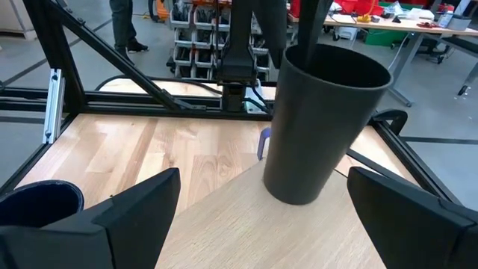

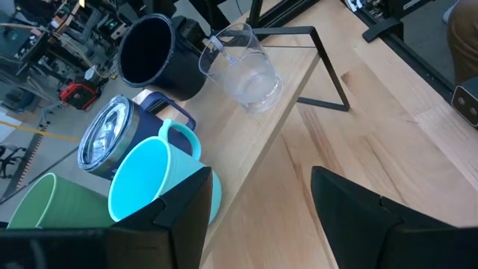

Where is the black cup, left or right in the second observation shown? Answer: Left
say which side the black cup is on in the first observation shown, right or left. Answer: Right
